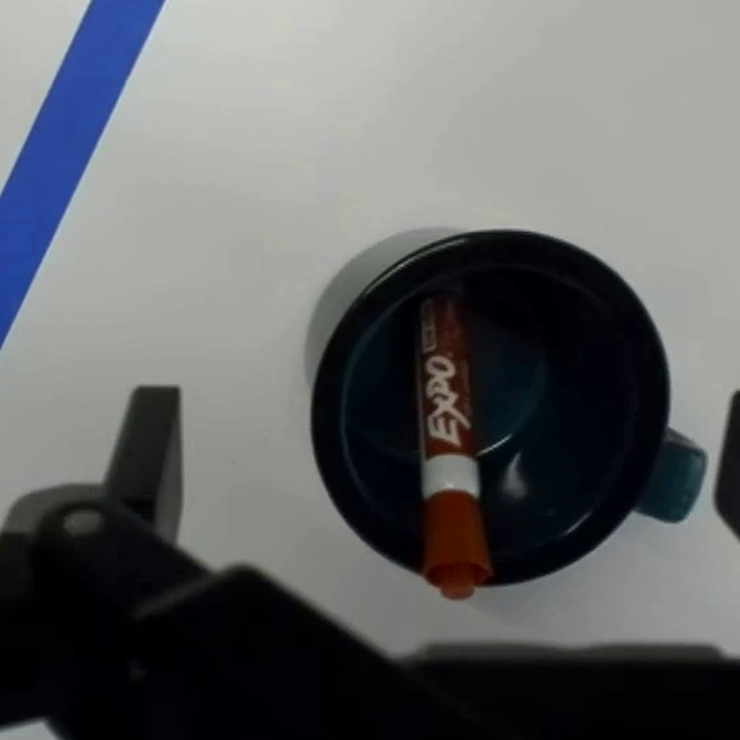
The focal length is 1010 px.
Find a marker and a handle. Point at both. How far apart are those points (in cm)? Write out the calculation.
Marker: at (449, 405), depth ~ 30.8 cm
Handle: at (670, 477), depth ~ 31.0 cm
Gap across the image ~ 7.2 cm
Depth gap = 31.0 - 30.8 = 0.2 cm
Total distance = sqrt(gap across the image**2 + depth gap**2) = sqrt(7.2**2 + 0.2**2) = 7.2 cm
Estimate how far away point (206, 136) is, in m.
0.364
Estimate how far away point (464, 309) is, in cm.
36.0
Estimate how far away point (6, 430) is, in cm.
38.0
